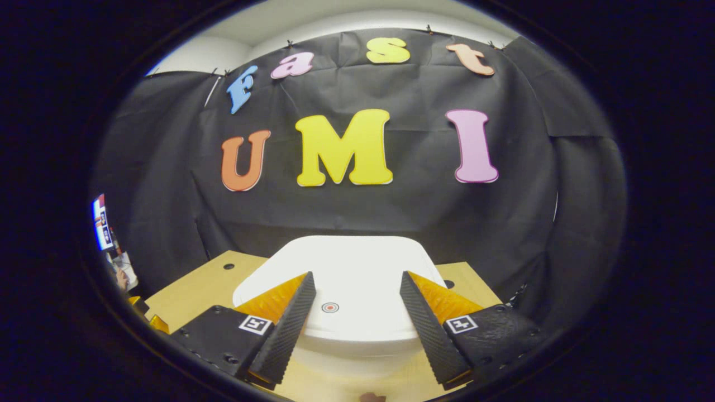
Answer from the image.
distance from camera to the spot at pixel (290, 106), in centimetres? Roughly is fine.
58 cm
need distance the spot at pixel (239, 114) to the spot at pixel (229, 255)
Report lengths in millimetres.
793 mm
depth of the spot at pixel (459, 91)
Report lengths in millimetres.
446 mm
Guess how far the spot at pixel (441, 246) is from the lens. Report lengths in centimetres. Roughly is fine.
60 cm
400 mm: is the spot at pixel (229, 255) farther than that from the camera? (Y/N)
Y
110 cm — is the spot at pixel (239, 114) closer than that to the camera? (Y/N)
Y
